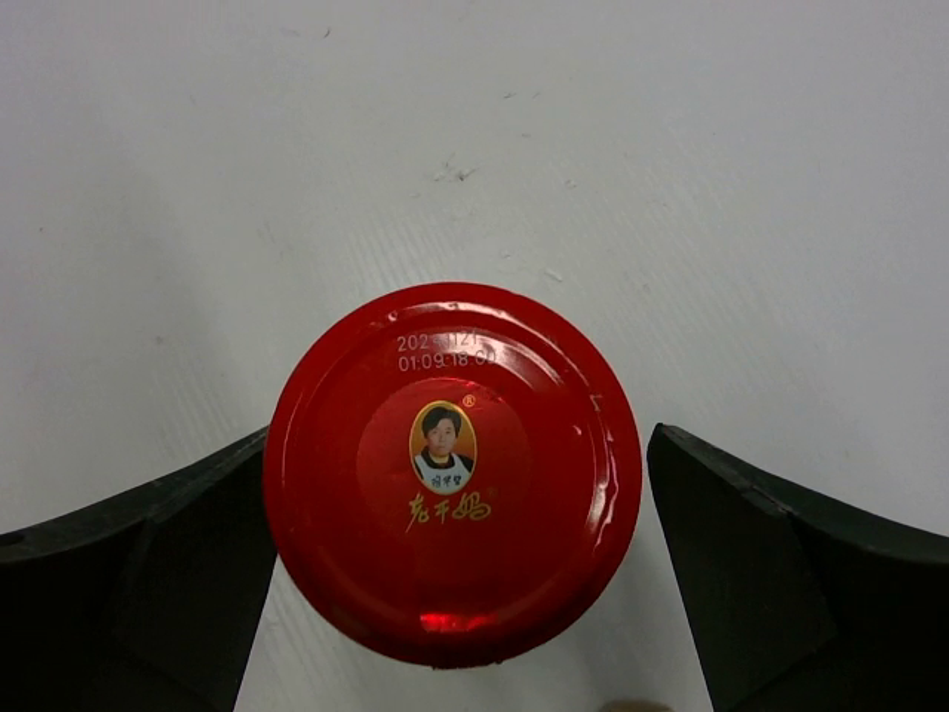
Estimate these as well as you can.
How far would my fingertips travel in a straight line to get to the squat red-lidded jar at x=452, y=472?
5.5 cm.
